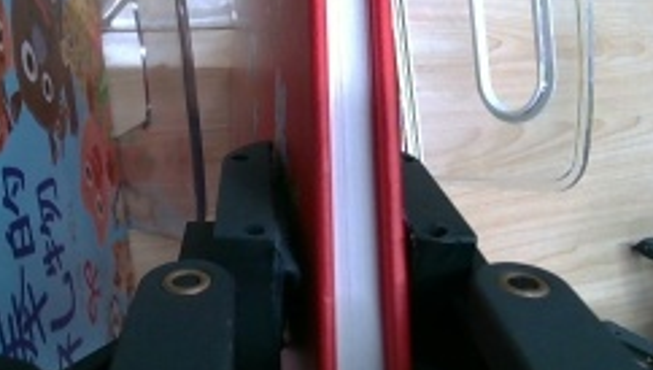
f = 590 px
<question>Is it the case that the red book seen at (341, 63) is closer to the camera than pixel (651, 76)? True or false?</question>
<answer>True</answer>
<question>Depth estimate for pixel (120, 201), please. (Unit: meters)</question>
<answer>That's 0.28m.</answer>
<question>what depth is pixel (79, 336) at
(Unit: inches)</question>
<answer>7in.</answer>
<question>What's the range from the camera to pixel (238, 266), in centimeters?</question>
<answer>Roughly 8cm from the viewpoint.</answer>
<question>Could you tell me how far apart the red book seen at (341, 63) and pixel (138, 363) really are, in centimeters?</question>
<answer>About 5cm.</answer>
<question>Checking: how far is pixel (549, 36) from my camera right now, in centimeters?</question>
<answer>The depth is 26cm.</answer>
